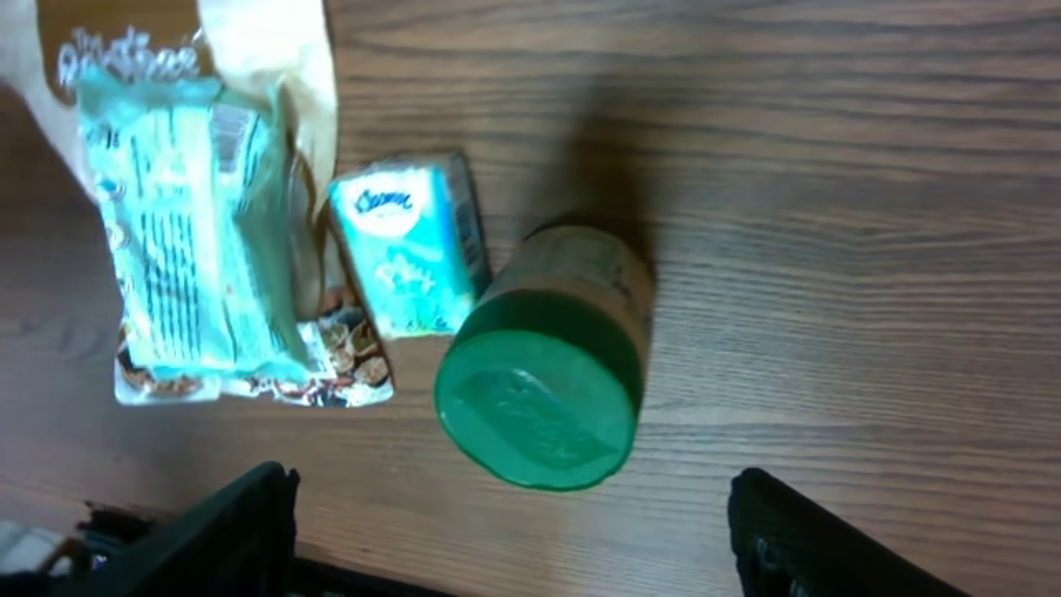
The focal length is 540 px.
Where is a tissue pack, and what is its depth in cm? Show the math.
Location: (406, 241)
Endpoints: (395, 160), (430, 335)
Size in the image = sqrt((430 - 395)^2 + (335 - 160)^2) = 178 px
Actual size: about 7.6 cm
Depth = focal length * actual size / size in the image = 540 * 7.6 / 178 = 23.1 cm
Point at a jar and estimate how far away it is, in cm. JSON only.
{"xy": [539, 398], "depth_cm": 16.4}
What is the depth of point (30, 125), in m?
0.278
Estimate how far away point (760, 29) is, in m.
0.173
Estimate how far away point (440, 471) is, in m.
0.323
